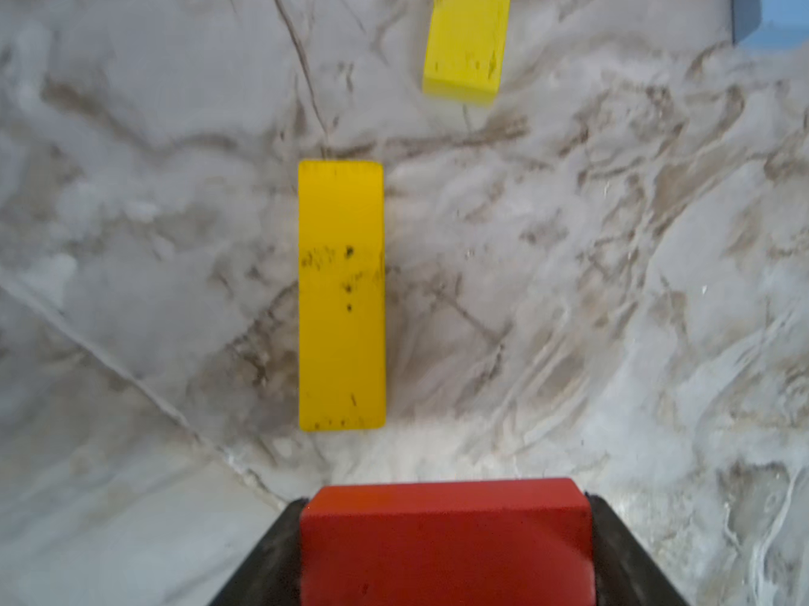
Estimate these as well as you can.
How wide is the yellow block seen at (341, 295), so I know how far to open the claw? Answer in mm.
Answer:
30 millimeters
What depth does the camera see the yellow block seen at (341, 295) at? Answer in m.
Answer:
0.143 meters
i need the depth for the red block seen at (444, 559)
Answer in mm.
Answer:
79 millimeters
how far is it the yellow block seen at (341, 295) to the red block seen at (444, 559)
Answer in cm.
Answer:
8.8 centimeters
